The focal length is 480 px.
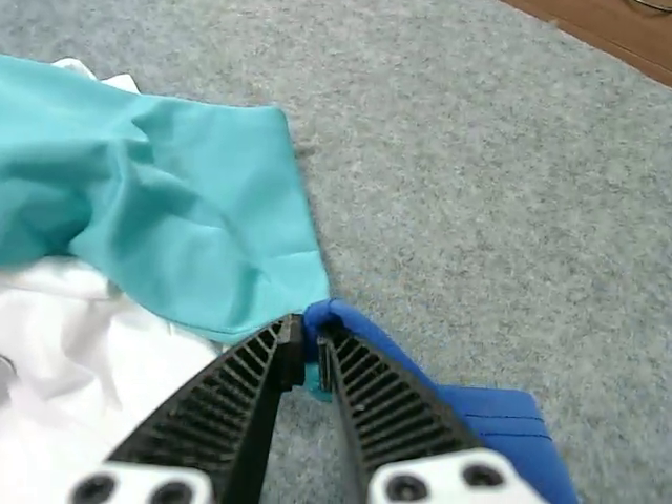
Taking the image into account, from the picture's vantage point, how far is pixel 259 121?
0.794 feet

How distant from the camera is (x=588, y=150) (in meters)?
0.289

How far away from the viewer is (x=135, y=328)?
0.591 feet

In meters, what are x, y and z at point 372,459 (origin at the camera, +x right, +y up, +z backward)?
(0.008, -0.036, -0.082)

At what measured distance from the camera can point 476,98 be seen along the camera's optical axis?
305mm

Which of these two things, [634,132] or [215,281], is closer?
[215,281]

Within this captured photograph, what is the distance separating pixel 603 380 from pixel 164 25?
32.1 cm

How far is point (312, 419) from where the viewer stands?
191 millimetres

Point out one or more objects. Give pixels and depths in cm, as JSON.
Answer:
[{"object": "soft teal shirt", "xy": [158, 209], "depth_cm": 19.0}, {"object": "plain white shirt", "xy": [75, 357], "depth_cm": 16.9}]

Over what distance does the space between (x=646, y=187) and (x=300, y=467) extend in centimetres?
24.8

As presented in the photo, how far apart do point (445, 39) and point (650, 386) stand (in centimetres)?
24.7

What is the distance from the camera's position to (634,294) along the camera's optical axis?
238 mm

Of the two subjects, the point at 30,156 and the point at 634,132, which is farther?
the point at 634,132

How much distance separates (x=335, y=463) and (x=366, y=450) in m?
0.110

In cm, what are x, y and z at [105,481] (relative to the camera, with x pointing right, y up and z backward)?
(-3.4, -3.6, -7.4)

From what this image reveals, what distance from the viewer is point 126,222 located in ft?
0.587

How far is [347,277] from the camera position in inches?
8.93

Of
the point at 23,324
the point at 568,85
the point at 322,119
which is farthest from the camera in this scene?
the point at 568,85
